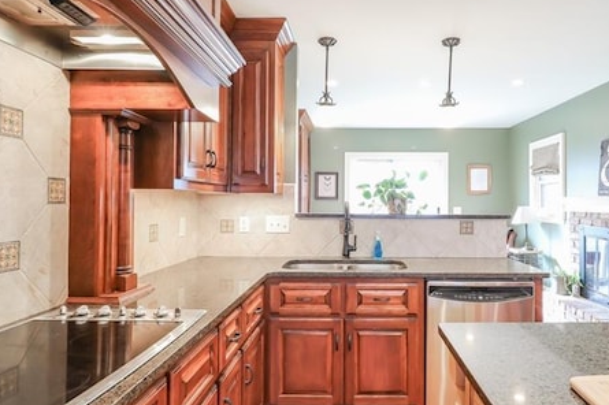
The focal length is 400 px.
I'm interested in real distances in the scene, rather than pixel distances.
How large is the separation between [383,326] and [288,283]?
586 mm

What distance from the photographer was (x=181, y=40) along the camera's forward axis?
1134 millimetres

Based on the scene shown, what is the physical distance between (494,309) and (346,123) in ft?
14.6

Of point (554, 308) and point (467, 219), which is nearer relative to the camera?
point (467, 219)

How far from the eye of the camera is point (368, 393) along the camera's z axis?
219 cm

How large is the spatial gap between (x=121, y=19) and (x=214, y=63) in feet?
1.46

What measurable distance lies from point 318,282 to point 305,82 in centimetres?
247

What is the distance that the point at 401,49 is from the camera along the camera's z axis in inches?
119

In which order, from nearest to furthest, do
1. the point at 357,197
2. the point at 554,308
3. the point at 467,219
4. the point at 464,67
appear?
the point at 467,219
the point at 464,67
the point at 554,308
the point at 357,197

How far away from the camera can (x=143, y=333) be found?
1210 millimetres

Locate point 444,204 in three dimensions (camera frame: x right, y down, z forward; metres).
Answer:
(2.30, 0.03, 6.27)

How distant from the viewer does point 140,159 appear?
5.95 ft

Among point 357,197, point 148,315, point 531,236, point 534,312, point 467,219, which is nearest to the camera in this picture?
point 148,315

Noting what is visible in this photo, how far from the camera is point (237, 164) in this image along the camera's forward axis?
2.48m

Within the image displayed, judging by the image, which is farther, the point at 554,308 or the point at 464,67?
the point at 554,308

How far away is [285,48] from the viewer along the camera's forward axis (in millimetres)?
2782

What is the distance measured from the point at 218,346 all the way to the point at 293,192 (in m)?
1.54

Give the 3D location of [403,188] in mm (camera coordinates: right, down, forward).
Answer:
(760, -109, 2951)

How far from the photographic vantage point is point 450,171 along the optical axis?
6.22m

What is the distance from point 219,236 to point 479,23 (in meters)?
2.27

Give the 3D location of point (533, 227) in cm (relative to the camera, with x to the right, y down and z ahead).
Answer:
(324, 36, 527)

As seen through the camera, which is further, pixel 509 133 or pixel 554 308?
pixel 509 133

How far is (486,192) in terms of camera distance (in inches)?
242
